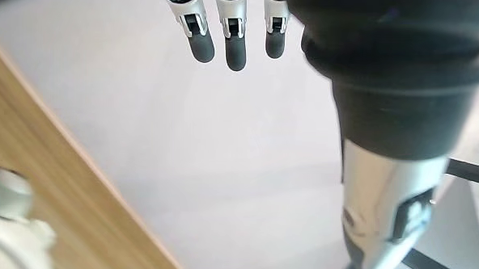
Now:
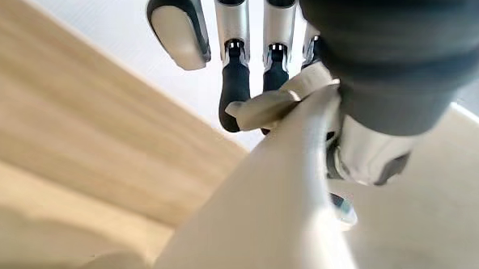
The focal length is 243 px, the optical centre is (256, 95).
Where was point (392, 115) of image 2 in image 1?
on the gripper
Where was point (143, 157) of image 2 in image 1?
out of view
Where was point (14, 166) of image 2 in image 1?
out of view
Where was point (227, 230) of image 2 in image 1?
out of view
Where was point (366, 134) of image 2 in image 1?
on the gripper
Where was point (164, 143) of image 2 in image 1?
out of view
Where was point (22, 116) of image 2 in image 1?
out of view
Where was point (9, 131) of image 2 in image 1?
out of view
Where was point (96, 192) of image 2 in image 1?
out of view
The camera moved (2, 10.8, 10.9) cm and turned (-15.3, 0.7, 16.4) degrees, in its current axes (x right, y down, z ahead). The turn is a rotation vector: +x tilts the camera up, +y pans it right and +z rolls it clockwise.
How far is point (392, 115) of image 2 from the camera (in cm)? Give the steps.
Match in image 1: it moves with the camera, so can't triangulate
Depth ≈ 6.1 cm
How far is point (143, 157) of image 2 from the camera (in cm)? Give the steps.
Match in image 1: out of view, so can't triangulate
Depth ≈ 12.1 cm
